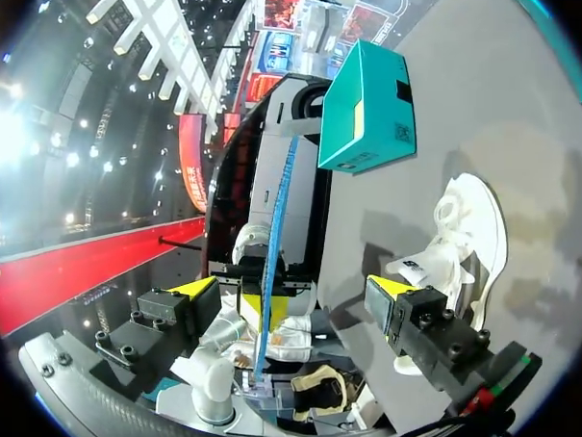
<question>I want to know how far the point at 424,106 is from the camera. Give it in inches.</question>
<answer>13</answer>
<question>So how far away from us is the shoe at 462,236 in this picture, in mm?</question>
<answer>184</answer>
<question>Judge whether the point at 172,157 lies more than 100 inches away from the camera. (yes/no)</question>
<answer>yes</answer>
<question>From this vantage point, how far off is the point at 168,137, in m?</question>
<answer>4.61</answer>
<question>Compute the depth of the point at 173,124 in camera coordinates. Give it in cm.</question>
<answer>461</answer>
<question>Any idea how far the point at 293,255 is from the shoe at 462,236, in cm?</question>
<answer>258</answer>
